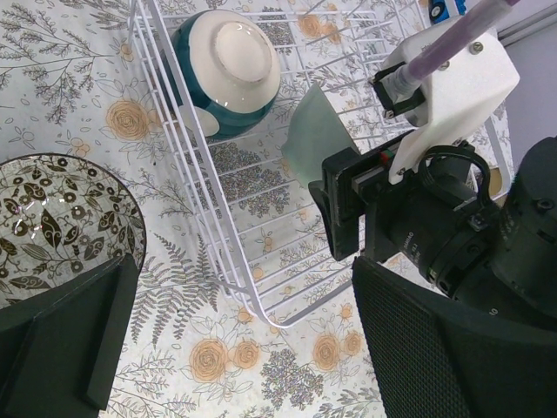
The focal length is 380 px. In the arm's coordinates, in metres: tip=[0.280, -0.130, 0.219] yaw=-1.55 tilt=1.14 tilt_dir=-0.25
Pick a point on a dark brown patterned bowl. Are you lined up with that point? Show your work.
Dark brown patterned bowl: at (46, 218)
Going straight down, the gripper lands at: (121, 274)
Error right in the image ≈ -0.063 m
Error up in the image ≈ 0.040 m
Image right, in the arm's axes = (cos(yaw), sin(yaw)) = (cos(-1.55), sin(-1.55)) = (0.021, -1.000)
Image up, in the arm's axes = (-sin(yaw), cos(yaw)) = (1.000, 0.021)
Move = error right × image right + error up × image up = -0.063 × (0.021, -1.000) + 0.040 × (1.000, 0.021) = (0.039, 0.064) m
Target = tip + move = (0.280, -0.130) + (0.039, 0.064) = (0.319, -0.066) m
Length of the move = √(0.039² + 0.064²) = 0.075 m
Lined up (within 0.02 m)? 0.075 ≥ 0.02, so no
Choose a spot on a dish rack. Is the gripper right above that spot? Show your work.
Dish rack: at (279, 273)
Going straight down, the gripper lands at: (121, 274)
Error right in the image ≈ 0.168 m
Error up in the image ≈ 0.004 m
Image right, in the arm's axes = (cos(yaw), sin(yaw)) = (cos(-1.55), sin(-1.55)) = (0.021, -1.000)
Image up, in the arm's axes = (-sin(yaw), cos(yaw)) = (1.000, 0.021)
Move = error right × image right + error up × image up = 0.168 × (0.021, -1.000) + 0.004 × (1.000, 0.021) = (0.008, -0.168) m
Target = tip + move = (0.280, -0.130) + (0.008, -0.168) = (0.288, -0.298) m
Length of the move = √(0.008² + (-0.168)²) = 0.168 m
Lined up (within 0.02 m)? 0.168 ≥ 0.02, so no
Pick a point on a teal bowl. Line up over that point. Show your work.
Teal bowl: at (223, 48)
Going straight down, the gripper lands at: (121, 274)
Error right in the image ≈ 0.048 m
Error up in the image ≈ 0.181 m
Image right, in the arm's axes = (cos(yaw), sin(yaw)) = (cos(-1.55), sin(-1.55)) = (0.021, -1.000)
Image up, in the arm's axes = (-sin(yaw), cos(yaw)) = (1.000, 0.021)
Move = error right × image right + error up × image up = 0.048 × (0.021, -1.000) + 0.181 × (1.000, 0.021) = (0.182, -0.044) m
Target = tip + move = (0.280, -0.130) + (0.182, -0.044) = (0.462, -0.174) m
Length of the move = √(0.182² + (-0.044)²) = 0.187 m
Lined up to begin with (within 0.02 m)? 0.187 ≥ 0.02, so no
